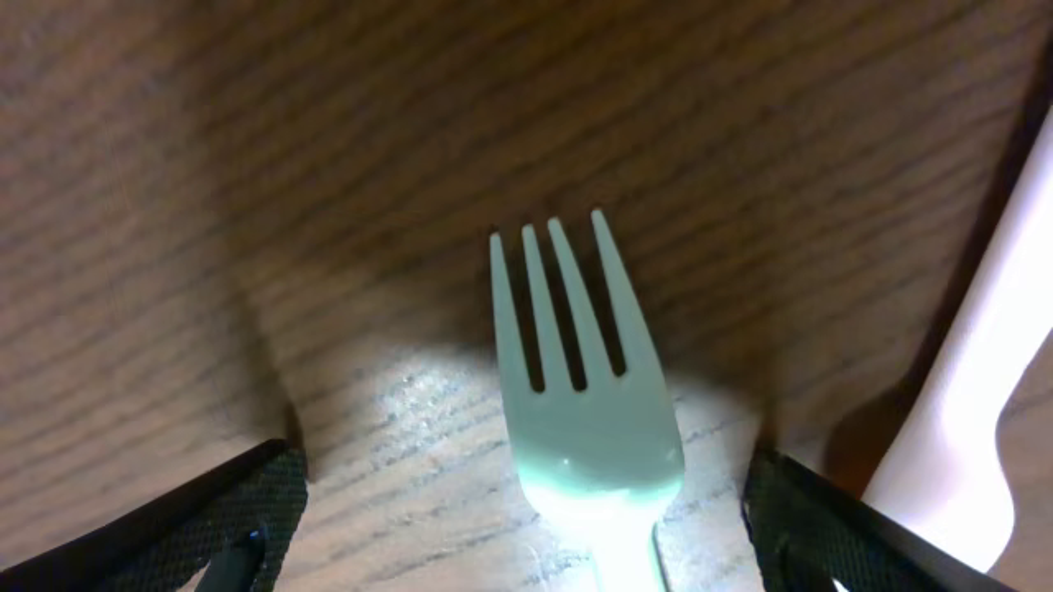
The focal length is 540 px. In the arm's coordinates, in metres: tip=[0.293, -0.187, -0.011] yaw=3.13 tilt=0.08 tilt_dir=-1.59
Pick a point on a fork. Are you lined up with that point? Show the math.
Fork: at (594, 436)
Spot straight below the gripper: (520, 478)
Offset right in the image ≈ 0.011 m
Offset up in the image ≈ 0.016 m
Image right, in the arm's axes = (cos(yaw), sin(yaw)) = (cos(3.13), sin(3.13)) = (-1.000, 0.012)
Image up, in the arm's axes = (-sin(yaw), cos(yaw)) = (-0.012, -1.000)
Move = offset right × image right + offset up × image up = 0.011 × (-1.000, 0.012) + 0.016 × (-0.012, -1.000) = (-0.011, -0.016) m
Goal = tip + move = (0.293, -0.187) + (-0.011, -0.016) = (0.282, -0.203) m
Distance to move = √((-0.011)² + (-0.016)²) = 0.019 m
Lined up (within 0.02 m)? 0.019 < 0.02, so yes
